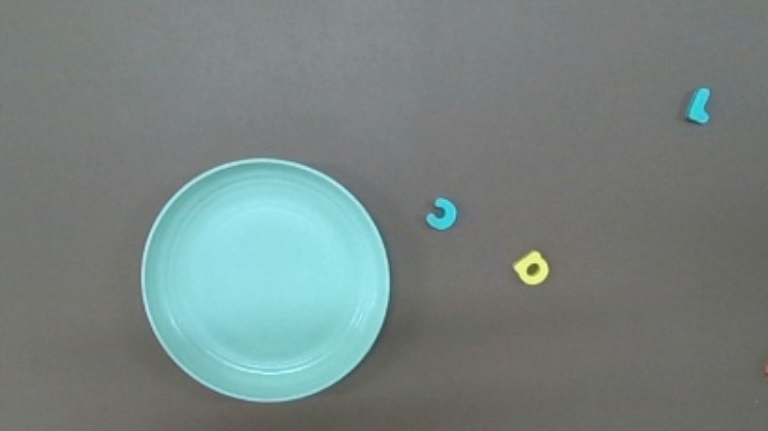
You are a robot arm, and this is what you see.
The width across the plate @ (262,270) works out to 19.6 centimetres.
